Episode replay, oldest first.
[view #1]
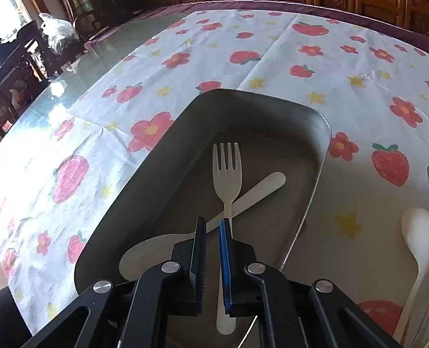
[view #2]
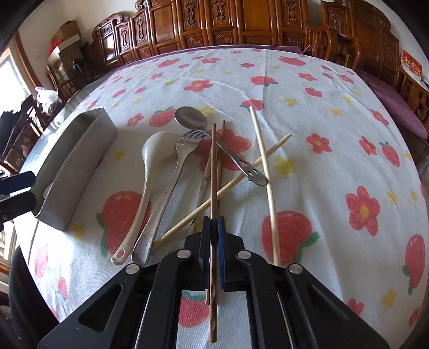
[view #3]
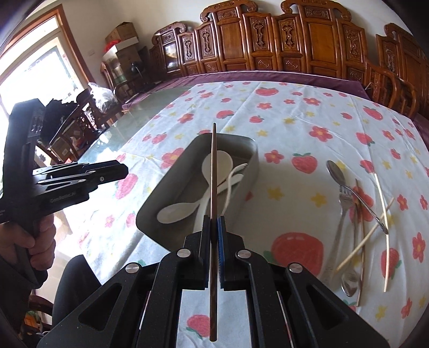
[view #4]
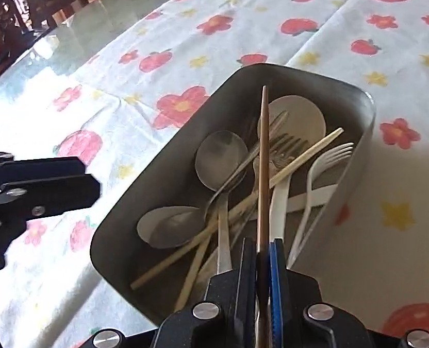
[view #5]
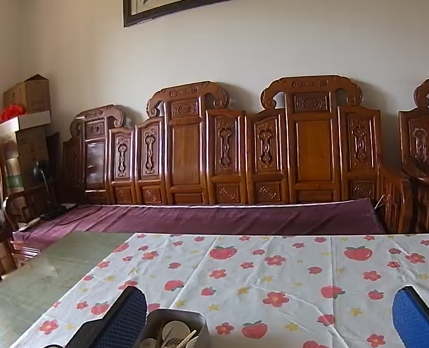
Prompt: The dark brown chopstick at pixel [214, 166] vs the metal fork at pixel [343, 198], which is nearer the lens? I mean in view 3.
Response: the dark brown chopstick

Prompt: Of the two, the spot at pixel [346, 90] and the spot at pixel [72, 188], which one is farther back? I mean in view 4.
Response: the spot at pixel [346, 90]

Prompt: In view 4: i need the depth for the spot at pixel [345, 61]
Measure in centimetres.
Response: 31.6 cm

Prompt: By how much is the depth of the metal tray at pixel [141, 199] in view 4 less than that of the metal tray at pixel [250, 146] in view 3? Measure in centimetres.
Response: 4.3 cm

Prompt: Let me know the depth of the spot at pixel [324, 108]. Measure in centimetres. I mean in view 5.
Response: 145.3 cm

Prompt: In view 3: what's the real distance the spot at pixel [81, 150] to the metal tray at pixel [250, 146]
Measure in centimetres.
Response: 129.2 cm

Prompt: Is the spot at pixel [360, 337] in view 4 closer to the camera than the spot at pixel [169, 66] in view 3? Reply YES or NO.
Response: YES

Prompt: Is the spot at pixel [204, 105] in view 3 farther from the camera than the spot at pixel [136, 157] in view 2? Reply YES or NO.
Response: YES

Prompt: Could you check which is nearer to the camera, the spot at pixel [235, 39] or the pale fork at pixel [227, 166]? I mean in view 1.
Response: the pale fork at pixel [227, 166]

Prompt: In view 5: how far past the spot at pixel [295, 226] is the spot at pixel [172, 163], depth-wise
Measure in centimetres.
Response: 56.0 cm

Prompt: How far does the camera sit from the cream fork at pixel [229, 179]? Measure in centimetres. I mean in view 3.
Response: 26.8 cm

